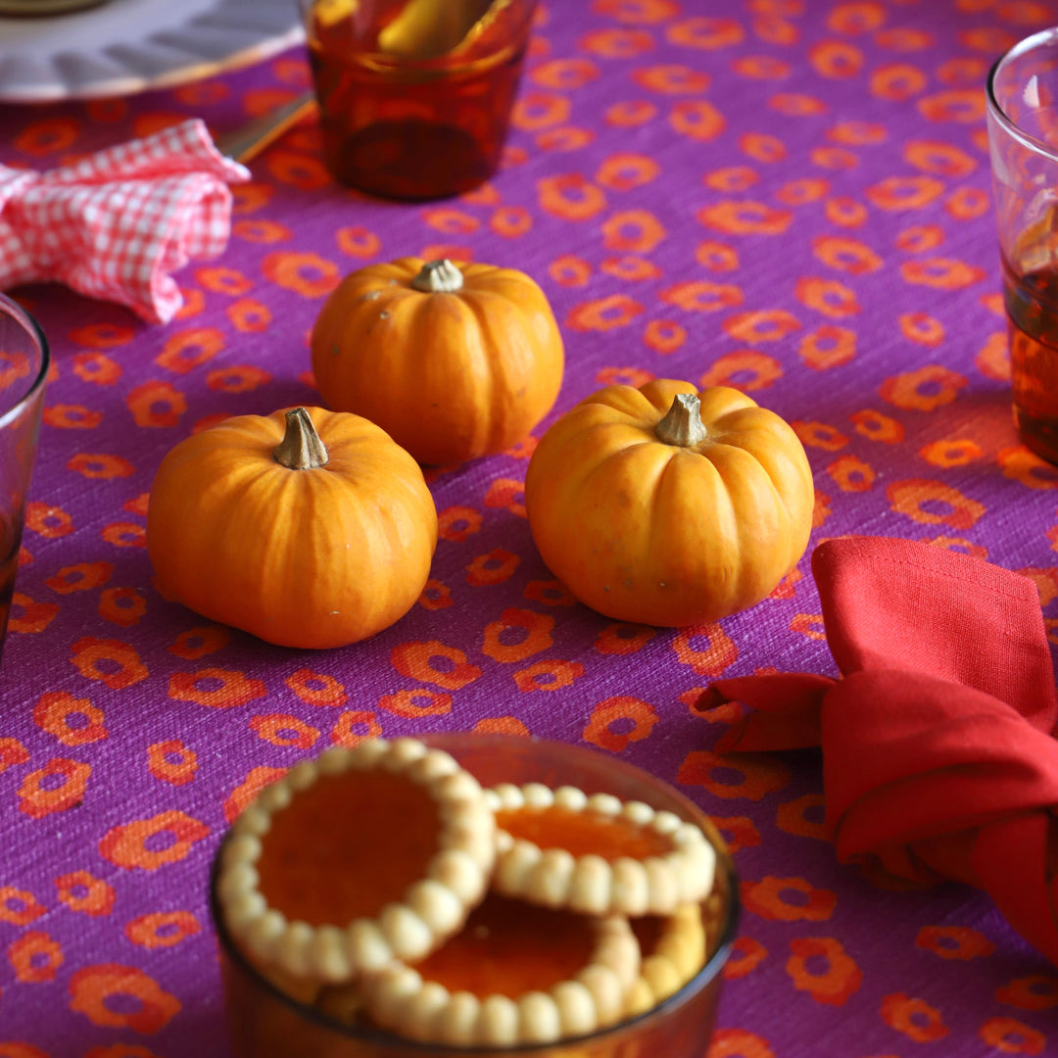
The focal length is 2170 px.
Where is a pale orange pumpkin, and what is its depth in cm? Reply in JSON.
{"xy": [293, 527], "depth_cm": 58.6}
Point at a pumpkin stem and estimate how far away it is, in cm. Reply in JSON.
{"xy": [301, 444], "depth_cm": 59.8}
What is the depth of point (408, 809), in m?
0.458
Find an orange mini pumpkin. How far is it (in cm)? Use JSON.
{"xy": [669, 502], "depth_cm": 59.5}
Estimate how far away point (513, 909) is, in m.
0.458
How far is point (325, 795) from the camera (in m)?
0.465
